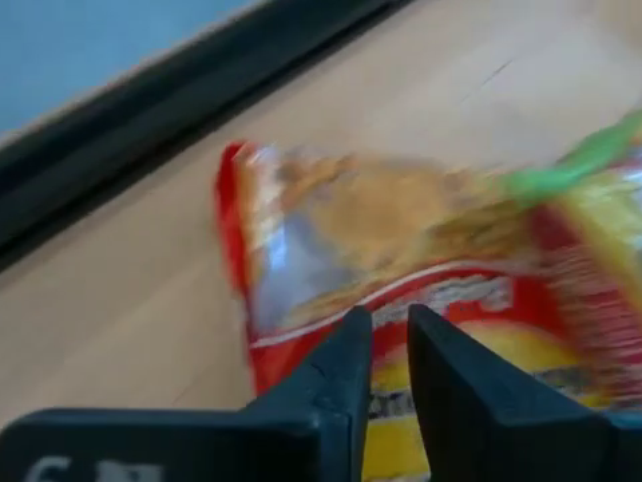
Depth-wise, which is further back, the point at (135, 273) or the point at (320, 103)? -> point at (320, 103)
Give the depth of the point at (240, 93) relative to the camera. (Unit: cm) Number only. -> 16
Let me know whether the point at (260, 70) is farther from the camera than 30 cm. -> No
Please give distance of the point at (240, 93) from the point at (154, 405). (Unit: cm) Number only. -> 11
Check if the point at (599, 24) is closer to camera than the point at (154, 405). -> No
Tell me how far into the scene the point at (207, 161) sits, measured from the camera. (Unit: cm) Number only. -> 16
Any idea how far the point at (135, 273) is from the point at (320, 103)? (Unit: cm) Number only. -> 9
